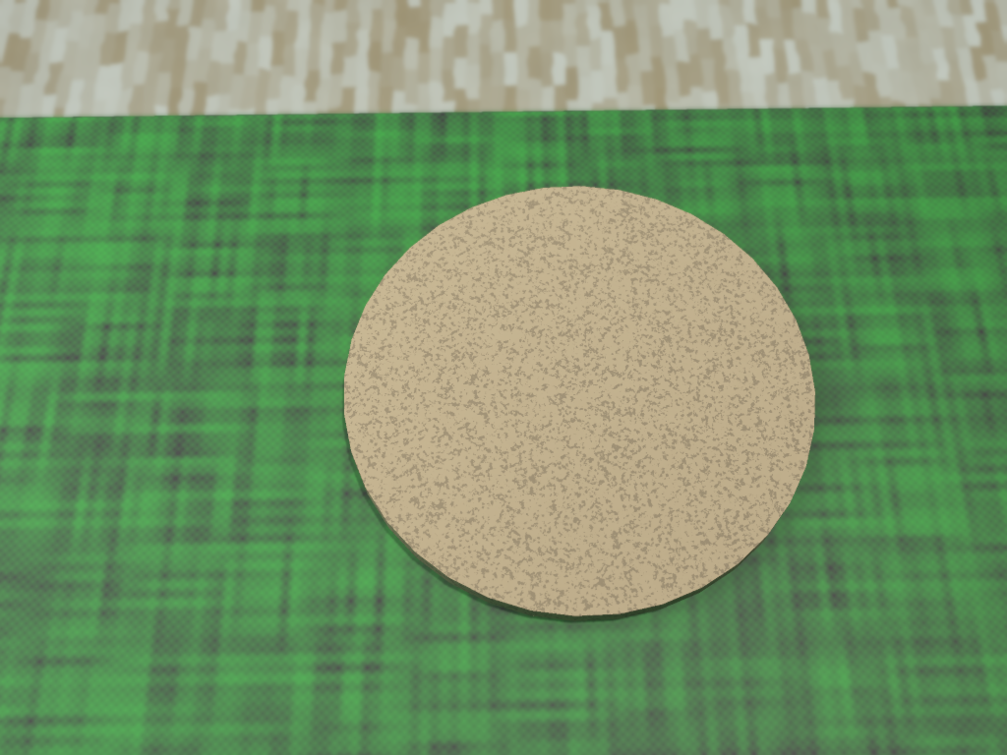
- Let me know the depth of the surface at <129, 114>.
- Around 1.177 m.
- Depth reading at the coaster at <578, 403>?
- Its depth is about 0.243 m.
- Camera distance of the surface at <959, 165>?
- Close to 0.272 m.
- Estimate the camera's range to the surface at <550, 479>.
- The surface at <550, 479> sits about 0.237 m away.
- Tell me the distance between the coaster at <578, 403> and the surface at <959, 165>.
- It's about 0.105 m.
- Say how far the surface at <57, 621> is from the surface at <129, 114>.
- Estimated: 1.032 m.
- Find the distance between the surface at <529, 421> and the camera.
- Maybe 0.242 m.
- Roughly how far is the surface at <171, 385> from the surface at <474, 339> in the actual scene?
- roughly 0.063 m
